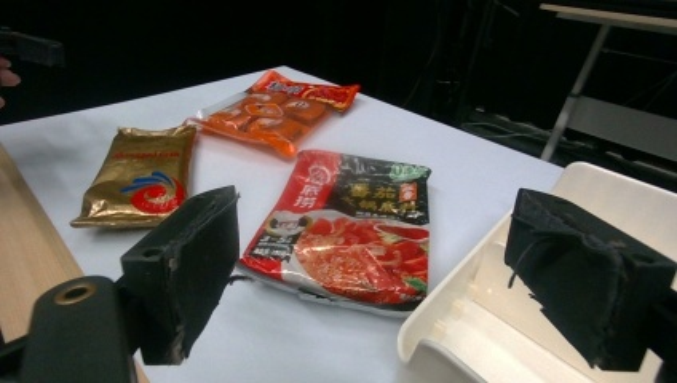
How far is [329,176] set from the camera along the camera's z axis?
38.4 centimetres

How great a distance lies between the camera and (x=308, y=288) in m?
0.241

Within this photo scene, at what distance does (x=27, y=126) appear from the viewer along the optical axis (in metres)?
0.468

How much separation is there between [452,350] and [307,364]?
9.9cm

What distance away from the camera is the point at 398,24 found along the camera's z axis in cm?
144.6

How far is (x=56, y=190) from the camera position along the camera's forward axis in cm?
36.0

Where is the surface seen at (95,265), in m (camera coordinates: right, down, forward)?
(-0.198, 0.061, 0.281)

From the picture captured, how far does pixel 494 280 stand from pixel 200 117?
0.445m

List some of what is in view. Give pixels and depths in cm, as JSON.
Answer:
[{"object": "gold packet", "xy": [141, 184], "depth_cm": 33.2}, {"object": "sachet", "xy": [352, 232], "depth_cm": 28.4}]

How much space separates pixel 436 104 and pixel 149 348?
1893 mm

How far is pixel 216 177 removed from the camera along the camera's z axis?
39.5 centimetres

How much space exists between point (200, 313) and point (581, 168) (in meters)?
0.314

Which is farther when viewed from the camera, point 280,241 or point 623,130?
point 623,130

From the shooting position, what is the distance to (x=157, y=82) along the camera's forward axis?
1168 millimetres

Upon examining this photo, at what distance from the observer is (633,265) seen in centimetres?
5.8

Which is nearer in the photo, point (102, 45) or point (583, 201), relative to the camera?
point (583, 201)

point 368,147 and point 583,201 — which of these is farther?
point 368,147

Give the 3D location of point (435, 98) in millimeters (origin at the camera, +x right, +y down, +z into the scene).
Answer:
(493, -470, 1755)
